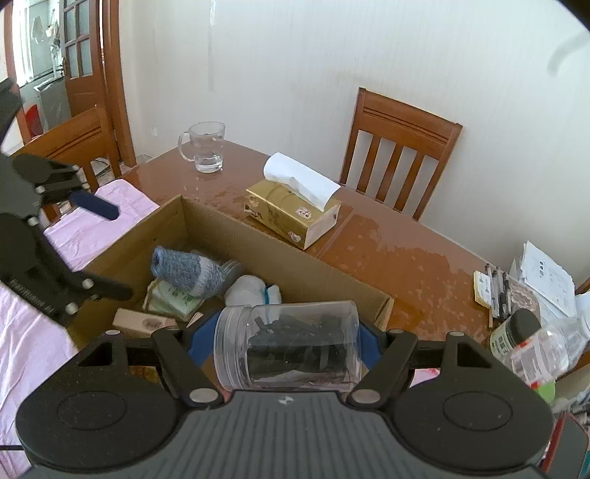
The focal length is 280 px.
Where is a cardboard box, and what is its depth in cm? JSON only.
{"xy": [273, 203], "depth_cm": 42.2}
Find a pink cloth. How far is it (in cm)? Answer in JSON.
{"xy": [78, 228], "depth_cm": 41.3}
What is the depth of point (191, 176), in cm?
55.7
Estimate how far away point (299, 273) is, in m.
0.30
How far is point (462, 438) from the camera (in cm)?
3.6
